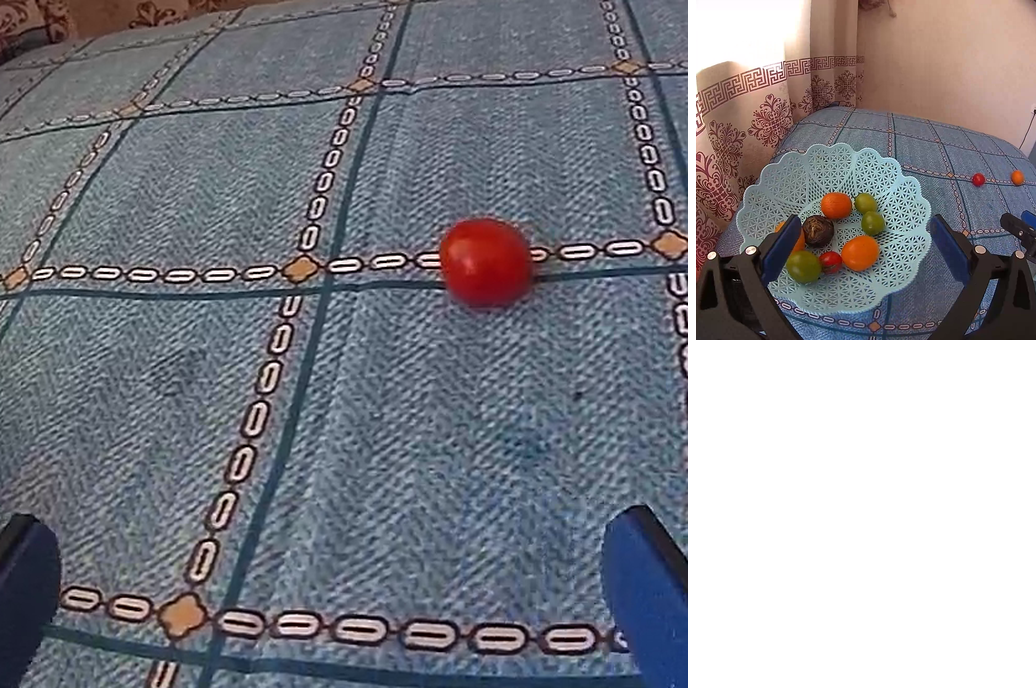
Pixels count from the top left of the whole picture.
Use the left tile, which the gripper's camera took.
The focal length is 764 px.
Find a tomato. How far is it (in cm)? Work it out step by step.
Pixel: (486, 262)
Opposite edges: (439, 270), (531, 255)
Apparent size = sqrt((531 - 439)^2 + (270 - 255)^2) = 93 px
Real size: about 2.8 cm
Distance from the camera = focal length * real size / apparent size = 764 * 2.8 / 93 = 23.0 cm
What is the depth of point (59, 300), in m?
0.28
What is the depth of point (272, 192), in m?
0.30
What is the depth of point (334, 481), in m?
0.20
